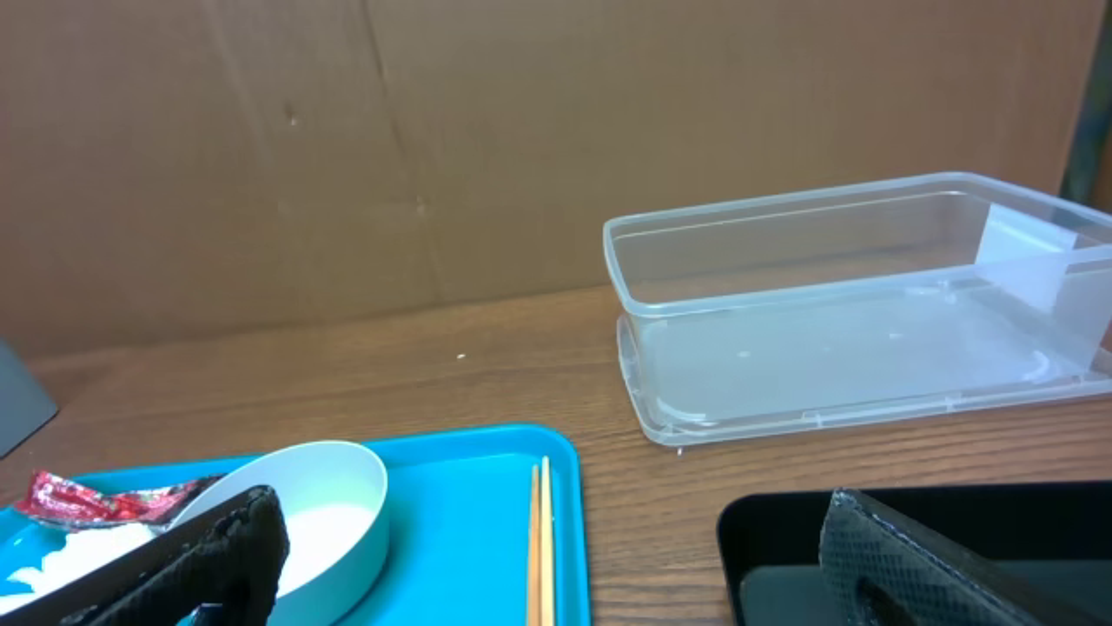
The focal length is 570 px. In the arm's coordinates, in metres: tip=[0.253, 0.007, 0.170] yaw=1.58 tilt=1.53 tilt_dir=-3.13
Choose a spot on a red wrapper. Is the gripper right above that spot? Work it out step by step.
Red wrapper: pixel (63, 505)
Where the gripper would land: below the picture
Gap right in the picture ≈ -0.348 m
Gap up in the picture ≈ 0.201 m
Picture right, in the arm's axes = (cos(yaw), sin(yaw)) = (cos(1.58), sin(1.58)) = (-0.009, 1.000)
Picture up, in the arm's axes = (-sin(yaw), cos(yaw)) = (-1.000, -0.009)
Move = gap right × picture right + gap up × picture up = -0.348 × (-0.009, 1.000) + 0.201 × (-1.000, -0.009) = (-0.198, -0.350) m
Goal = tip + move = (0.253, 0.007) + (-0.198, -0.350) = (0.055, -0.343) m
Distance to move = √((-0.198)² + (-0.350)²) = 0.402 m
Lined up (within 0.02 m)? 0.402 ≥ 0.02, so no
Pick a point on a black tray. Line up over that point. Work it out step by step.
Black tray: pixel (1036, 527)
Where the gripper would land: below the picture
Gap right in the picture ≈ 0.200 m
Gap up in the picture ≈ 0.115 m
Picture right, in the arm's axes = (cos(yaw), sin(yaw)) = (cos(1.58), sin(1.58)) = (-0.009, 1.000)
Picture up, in the arm's axes = (-sin(yaw), cos(yaw)) = (-1.000, -0.009)
Move = gap right × picture right + gap up × picture up = 0.200 × (-0.009, 1.000) + 0.115 × (-1.000, -0.009) = (-0.117, 0.199) m
Goal = tip + move = (0.253, 0.007) + (-0.117, 0.199) = (0.136, 0.206) m
Distance to move = √((-0.117)² + 0.199²) = 0.231 m
Lined up already (within 0.02 m)? 0.231 ≥ 0.02, so no
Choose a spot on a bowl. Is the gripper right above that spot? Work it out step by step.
Bowl: pixel (325, 475)
Where the gripper would land: below the picture
Gap right in the picture ≈ -0.168 m
Gap up in the picture ≈ 0.203 m
Picture right, in the arm's axes = (cos(yaw), sin(yaw)) = (cos(1.58), sin(1.58)) = (-0.009, 1.000)
Picture up, in the arm's axes = (-sin(yaw), cos(yaw)) = (-1.000, -0.009)
Move = gap right × picture right + gap up × picture up = -0.168 × (-0.009, 1.000) + 0.203 × (-1.000, -0.009) = (-0.201, -0.170) m
Goal = tip + move = (0.253, 0.007) + (-0.201, -0.170) = (0.052, -0.163) m
Distance to move = √((-0.201)² + (-0.170)²) = 0.263 m
Lined up (within 0.02 m)? 0.263 ≥ 0.02, so no
